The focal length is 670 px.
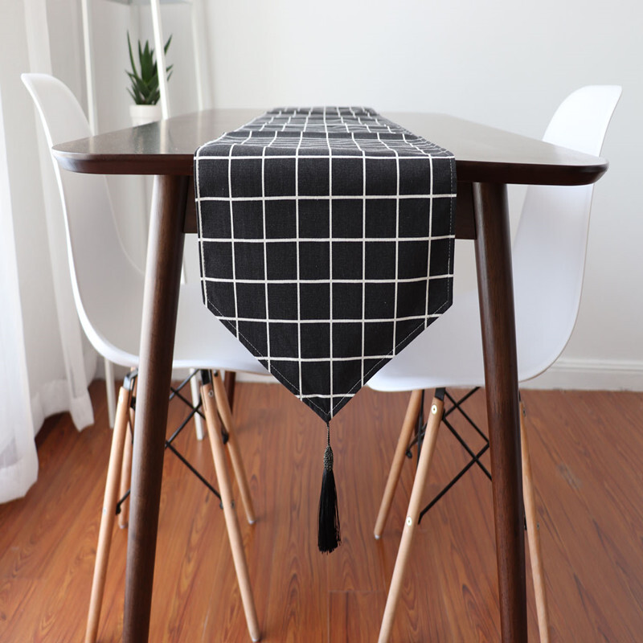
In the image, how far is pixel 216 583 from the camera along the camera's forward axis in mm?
1402

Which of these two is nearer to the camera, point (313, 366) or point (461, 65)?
point (313, 366)

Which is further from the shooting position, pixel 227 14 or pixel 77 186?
pixel 227 14

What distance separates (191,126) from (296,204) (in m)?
0.50

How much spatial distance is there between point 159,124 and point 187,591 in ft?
3.04

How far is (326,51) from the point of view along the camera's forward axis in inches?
83.3

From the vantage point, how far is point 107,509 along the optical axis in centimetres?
121

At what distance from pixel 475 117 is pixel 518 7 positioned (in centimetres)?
34

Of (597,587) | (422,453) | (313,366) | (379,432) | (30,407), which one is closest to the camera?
(313,366)

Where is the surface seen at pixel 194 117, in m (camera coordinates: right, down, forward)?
(-0.29, -0.46, 1.51)

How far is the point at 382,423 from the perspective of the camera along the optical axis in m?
2.09

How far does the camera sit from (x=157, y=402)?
100 centimetres

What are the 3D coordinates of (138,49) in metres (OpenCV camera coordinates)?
(-0.54, -0.80, 1.98)

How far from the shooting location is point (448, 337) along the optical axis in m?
1.35

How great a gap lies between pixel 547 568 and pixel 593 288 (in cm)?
115

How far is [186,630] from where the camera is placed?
1.28m

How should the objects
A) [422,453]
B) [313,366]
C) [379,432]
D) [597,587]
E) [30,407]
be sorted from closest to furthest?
1. [313,366]
2. [422,453]
3. [597,587]
4. [30,407]
5. [379,432]

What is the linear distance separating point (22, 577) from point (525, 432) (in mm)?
1064

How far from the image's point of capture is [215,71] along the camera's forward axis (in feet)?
7.02

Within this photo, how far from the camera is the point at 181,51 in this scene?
2.11 m

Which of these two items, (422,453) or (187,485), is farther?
(187,485)

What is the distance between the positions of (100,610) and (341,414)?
103 centimetres

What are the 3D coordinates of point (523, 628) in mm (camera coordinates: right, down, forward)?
(312, 474, 1041)
